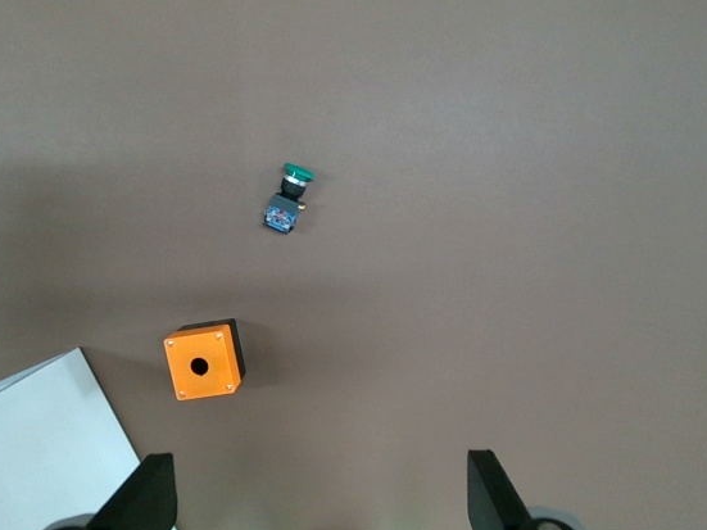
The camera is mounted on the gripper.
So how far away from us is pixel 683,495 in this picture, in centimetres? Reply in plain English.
Pixel 683,495 lies at roughly 67.0 centimeters from the camera.
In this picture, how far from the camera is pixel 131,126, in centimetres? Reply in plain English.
Judging by eye, pixel 131,126 is 60.8 centimeters from the camera.
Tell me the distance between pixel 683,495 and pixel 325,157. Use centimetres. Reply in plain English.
Pixel 325,157 lies at a distance from pixel 683,495 of about 66.9 centimeters.
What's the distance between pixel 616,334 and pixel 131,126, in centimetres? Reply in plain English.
From pixel 616,334 to pixel 131,126 it is 66.6 centimeters.
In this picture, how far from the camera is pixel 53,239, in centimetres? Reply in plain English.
From the viewpoint of this photo, pixel 53,239 is 63.0 centimeters away.
